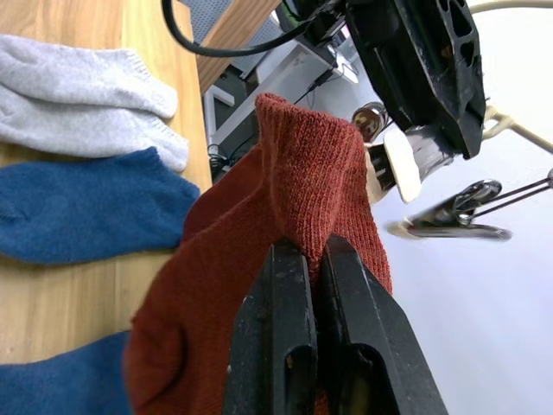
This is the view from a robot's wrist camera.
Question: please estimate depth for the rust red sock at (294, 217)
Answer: 8.4 cm.

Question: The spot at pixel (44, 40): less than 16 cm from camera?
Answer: No.

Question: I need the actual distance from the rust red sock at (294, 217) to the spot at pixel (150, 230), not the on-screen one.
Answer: 26.6 cm.

